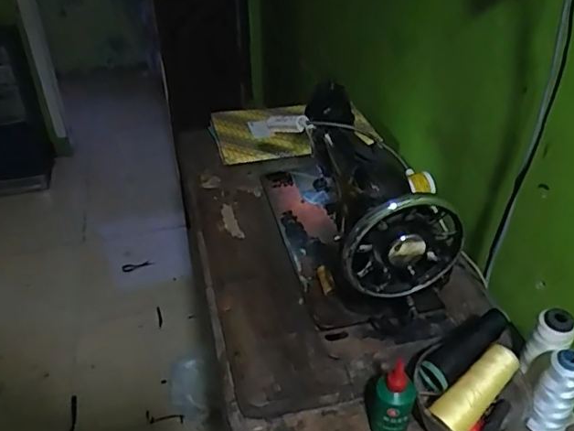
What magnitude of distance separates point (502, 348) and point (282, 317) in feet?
0.87

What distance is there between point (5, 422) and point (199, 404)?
52.9cm

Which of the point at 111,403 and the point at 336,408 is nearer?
the point at 336,408

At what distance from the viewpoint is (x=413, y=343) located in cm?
69.2

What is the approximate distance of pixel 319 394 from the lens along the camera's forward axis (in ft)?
2.13

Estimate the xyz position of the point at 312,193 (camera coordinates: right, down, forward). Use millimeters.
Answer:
(42, -37, 943)

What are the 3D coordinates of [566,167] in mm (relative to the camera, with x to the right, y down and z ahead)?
(326, -56, 651)

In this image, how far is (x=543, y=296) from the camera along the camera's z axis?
734 millimetres

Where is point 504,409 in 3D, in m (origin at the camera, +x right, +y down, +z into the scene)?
(0.240, 0.215, 0.619)

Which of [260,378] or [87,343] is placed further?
[87,343]

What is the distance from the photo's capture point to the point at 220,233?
2.812 ft

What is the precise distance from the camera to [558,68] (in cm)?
59.7

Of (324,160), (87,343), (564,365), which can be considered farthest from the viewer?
(87,343)

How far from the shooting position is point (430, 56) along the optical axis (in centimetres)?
112.1

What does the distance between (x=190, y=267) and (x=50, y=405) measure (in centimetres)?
58.7

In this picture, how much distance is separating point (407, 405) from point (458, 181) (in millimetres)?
482

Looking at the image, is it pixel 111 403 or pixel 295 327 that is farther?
pixel 111 403

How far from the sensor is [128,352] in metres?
1.63

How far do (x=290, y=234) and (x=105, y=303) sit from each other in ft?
3.66

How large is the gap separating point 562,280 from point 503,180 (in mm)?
172

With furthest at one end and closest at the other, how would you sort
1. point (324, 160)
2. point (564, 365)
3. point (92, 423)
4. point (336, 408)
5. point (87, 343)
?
point (87, 343), point (92, 423), point (324, 160), point (336, 408), point (564, 365)

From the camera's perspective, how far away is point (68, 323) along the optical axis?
1.74m

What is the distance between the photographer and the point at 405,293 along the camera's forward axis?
2.153 ft
